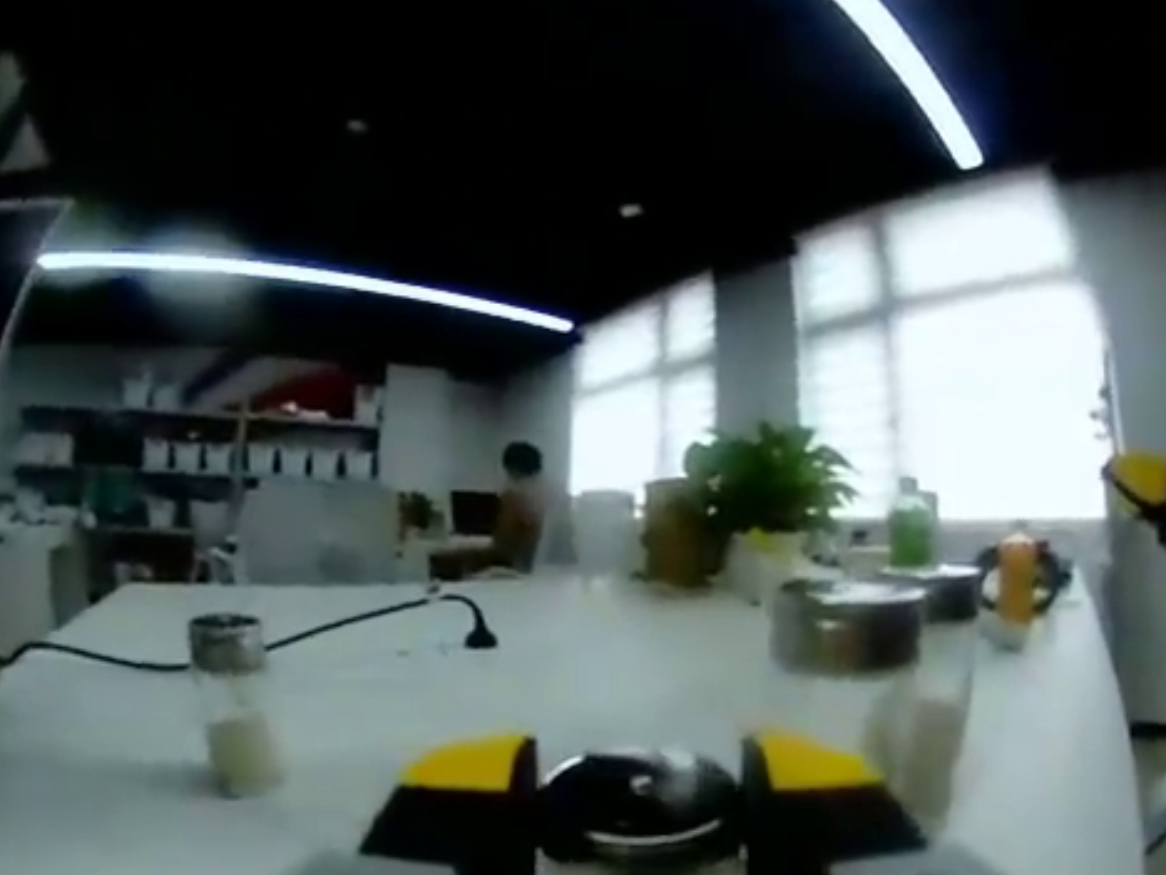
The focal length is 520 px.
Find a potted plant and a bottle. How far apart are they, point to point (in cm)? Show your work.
Potted plant: pixel (769, 485), depth ~ 99.6 cm
Bottle: pixel (913, 518), depth ~ 64.5 cm
Offset in the image plane ~ 13.7 cm
Depth offset = 99.6 - 64.5 = 35.1 cm
Distance = sqrt(offset in the image plane**2 + depth offset**2) = sqrt(13.7**2 + 35.1**2) = 37.7 cm
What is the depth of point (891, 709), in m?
0.145
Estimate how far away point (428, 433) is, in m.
5.072
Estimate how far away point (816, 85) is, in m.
1.792
